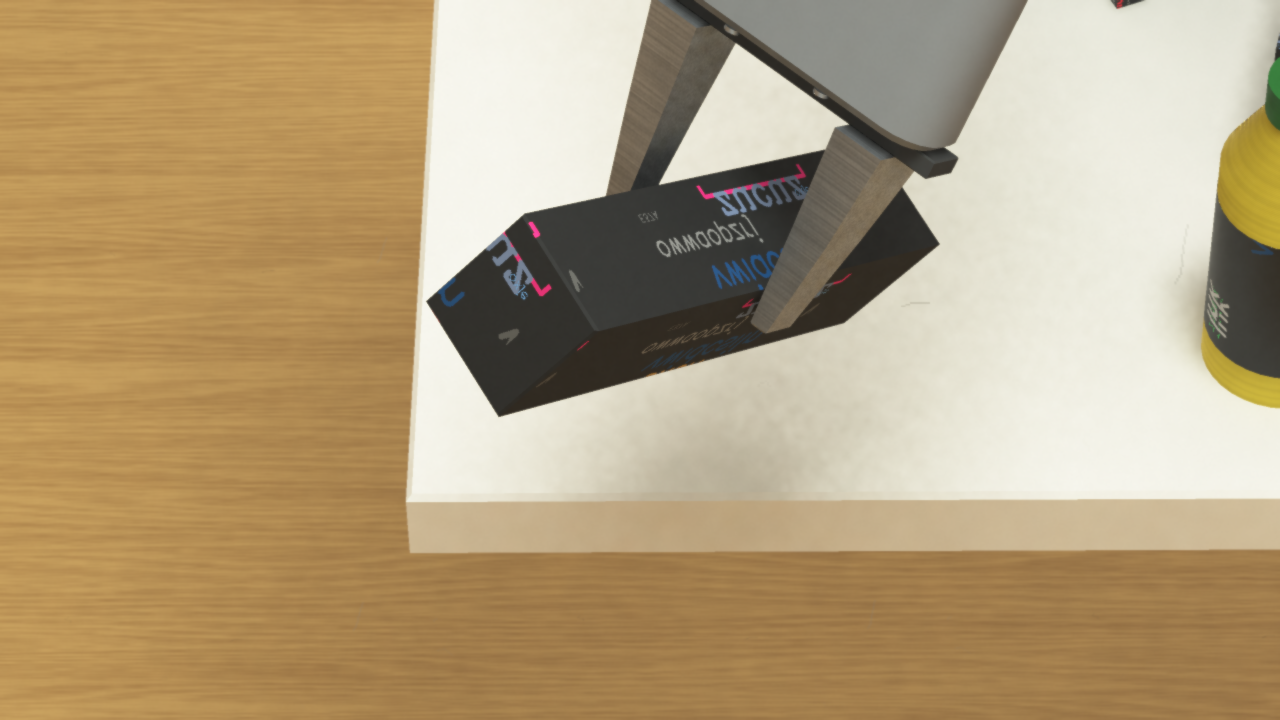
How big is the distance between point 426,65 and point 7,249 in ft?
0.992

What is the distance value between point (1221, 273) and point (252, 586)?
1.250 meters

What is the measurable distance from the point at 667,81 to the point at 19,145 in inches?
66.09

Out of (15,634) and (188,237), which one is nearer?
(15,634)

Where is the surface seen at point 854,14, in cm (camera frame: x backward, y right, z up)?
(-131.9, 6.0, 9.7)

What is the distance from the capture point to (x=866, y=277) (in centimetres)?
142.4

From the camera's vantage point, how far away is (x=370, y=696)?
267.9 centimetres

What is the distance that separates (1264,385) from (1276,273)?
5.4 cm

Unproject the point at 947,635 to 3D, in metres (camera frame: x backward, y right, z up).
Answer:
(-2.703, 0.176, -0.158)

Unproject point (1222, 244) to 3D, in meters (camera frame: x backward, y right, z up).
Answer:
(-1.562, 0.193, 0.038)

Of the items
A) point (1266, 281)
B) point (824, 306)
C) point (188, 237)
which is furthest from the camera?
point (188, 237)

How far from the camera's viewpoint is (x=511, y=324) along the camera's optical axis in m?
1.305

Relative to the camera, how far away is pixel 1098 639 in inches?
106.28

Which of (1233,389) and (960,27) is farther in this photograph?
(1233,389)

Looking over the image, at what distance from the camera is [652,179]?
1.387m

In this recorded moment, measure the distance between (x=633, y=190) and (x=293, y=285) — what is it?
1.576m

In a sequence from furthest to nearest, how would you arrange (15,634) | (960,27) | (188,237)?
(188,237) → (15,634) → (960,27)

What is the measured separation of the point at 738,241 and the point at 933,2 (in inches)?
4.03

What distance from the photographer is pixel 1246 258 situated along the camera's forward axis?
155.2cm

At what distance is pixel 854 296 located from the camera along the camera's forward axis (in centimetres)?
143.8

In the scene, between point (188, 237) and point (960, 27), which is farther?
point (188, 237)

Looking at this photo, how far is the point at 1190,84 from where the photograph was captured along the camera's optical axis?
1.704 m

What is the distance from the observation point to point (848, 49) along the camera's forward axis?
132.2 cm
